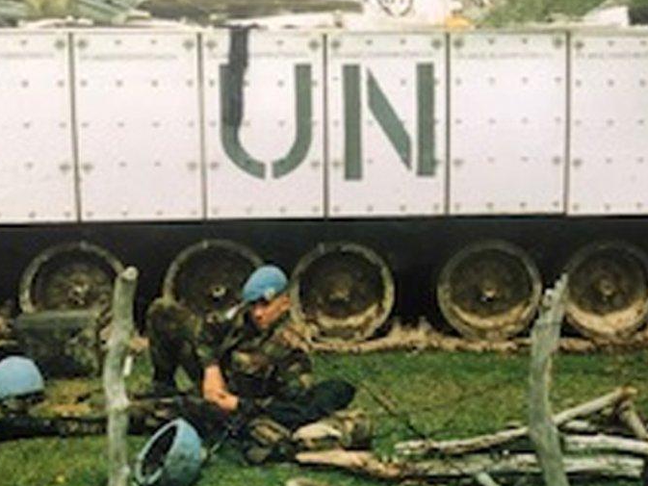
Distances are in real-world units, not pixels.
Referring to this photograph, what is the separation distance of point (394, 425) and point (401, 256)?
10.8 ft

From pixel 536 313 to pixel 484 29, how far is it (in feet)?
9.80

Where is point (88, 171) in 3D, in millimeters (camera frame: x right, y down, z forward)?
(-2308, -697, 10278)

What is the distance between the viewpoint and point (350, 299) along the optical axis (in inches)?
437

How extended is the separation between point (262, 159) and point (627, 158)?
143 inches

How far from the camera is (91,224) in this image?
423 inches

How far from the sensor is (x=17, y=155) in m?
10.2

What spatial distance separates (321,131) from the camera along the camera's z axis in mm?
10437

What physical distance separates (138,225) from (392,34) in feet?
10.6

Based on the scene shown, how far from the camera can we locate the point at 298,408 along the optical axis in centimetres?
755

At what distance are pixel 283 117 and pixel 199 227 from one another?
1.49 m

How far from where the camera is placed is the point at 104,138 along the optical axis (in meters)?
10.3

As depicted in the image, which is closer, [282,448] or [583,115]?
[282,448]

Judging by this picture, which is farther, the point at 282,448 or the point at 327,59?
the point at 327,59

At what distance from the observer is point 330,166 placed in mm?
10471

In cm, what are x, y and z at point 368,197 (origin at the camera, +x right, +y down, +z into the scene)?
(44, -45, 1051)

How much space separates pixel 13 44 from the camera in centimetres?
1015

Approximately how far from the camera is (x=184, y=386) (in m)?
9.26

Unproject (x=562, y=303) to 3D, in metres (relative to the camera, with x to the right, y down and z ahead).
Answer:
(1.11, 0.28, 4.96)

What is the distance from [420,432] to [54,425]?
108 inches
